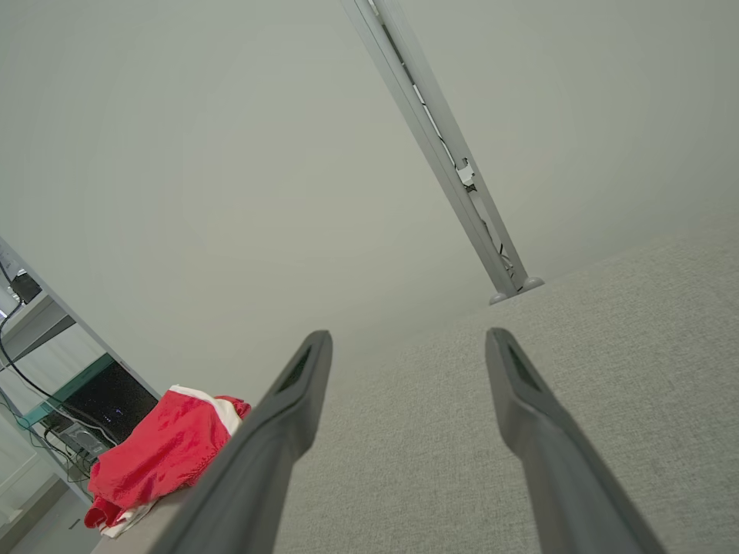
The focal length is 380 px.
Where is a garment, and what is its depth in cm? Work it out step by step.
Position in the image: (162, 454)
Edge pixels: (87, 527), (223, 395)
Size in pixels = √((223 − 87)² + (527 − 395)²) = 190 px
Actual size ≈ 23.5 cm
Distance = focal length × actual size / size in pixels = 380 × 23.5 / 190 = 47.0 cm
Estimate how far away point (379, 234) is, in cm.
73.6
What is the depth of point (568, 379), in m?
0.286
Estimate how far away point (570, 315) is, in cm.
35.7
